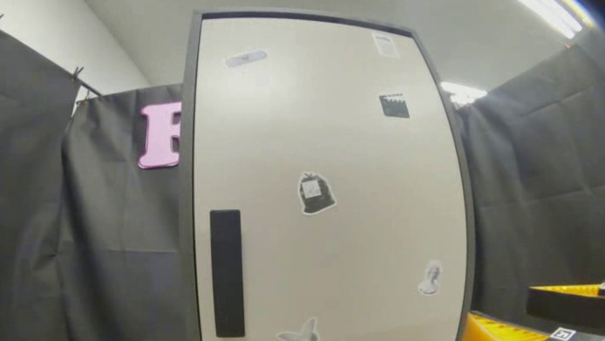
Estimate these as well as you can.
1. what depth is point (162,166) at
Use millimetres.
1007mm
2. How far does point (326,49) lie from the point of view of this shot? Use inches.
15.0in
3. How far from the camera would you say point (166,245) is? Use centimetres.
86.1cm
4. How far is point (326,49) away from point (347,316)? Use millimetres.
403mm
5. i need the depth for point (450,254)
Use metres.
0.332m
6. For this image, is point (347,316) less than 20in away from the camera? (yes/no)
yes
